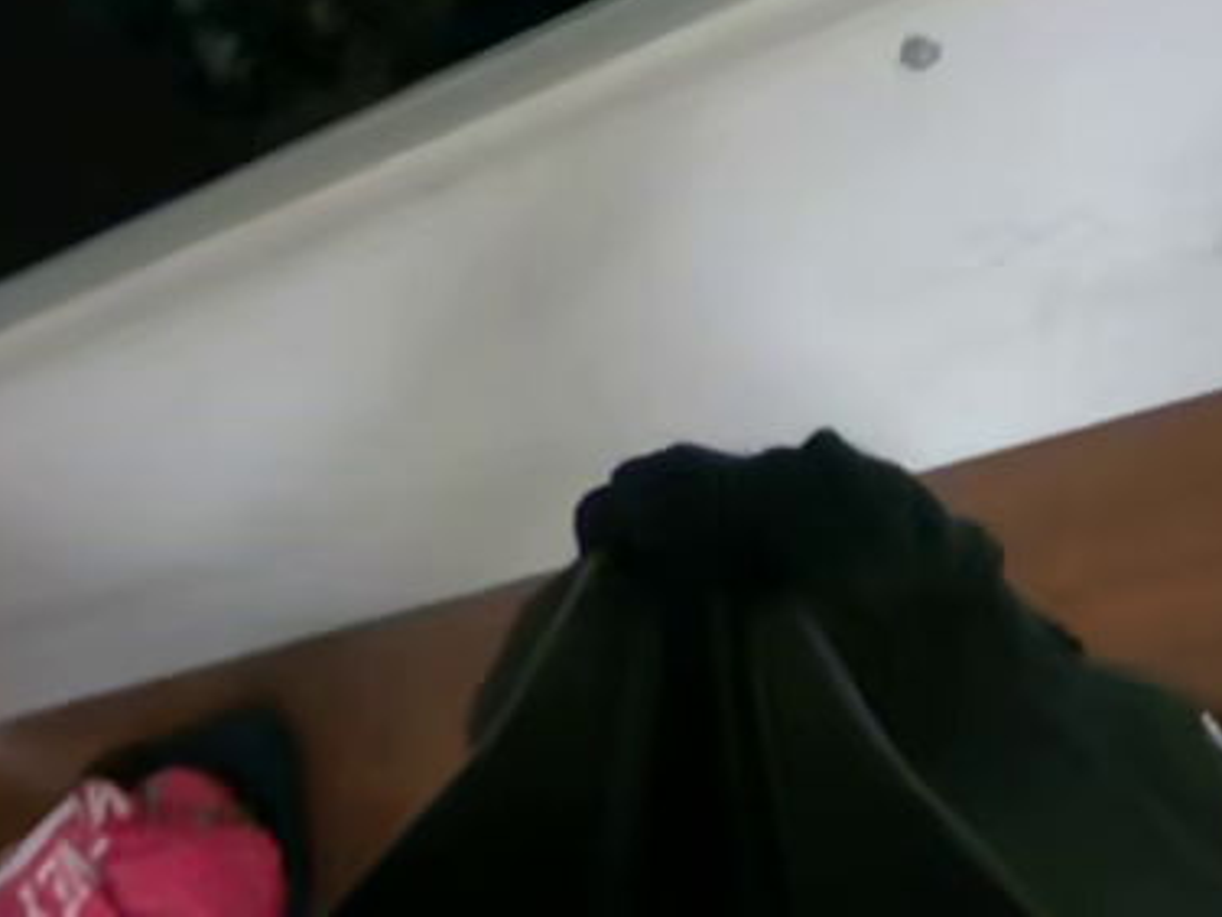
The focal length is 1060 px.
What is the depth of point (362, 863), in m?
0.744
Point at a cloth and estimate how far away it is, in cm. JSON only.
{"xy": [154, 850], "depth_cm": 68.4}
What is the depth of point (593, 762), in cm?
6.0
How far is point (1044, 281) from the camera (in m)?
0.588
